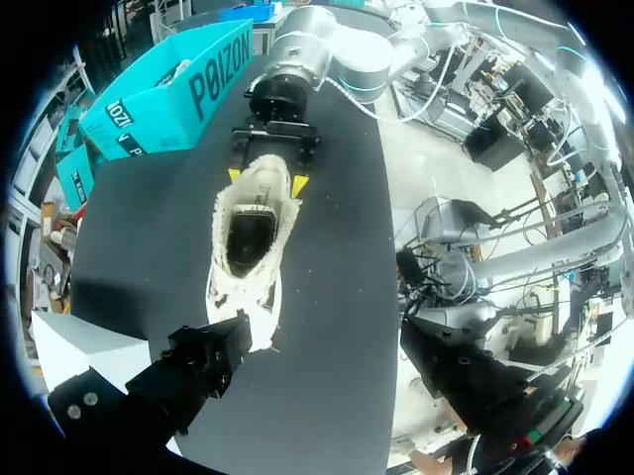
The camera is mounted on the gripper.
(1) What's the camera's distance to the surface at (264, 260) (millimetres)?
Solution: ~196 mm
(2) For this image, determine the depth of the surface at (388, 176). (Unit: millimetres)
Solution: ~1231 mm
(3) I want to know how far the surface at (402, 219) is from the camera. (Unit: millimetres)
Solution: ~1110 mm
(4) depth check: the surface at (349, 326) vs the surface at (396, 202), which is farther
Solution: The surface at (396, 202)
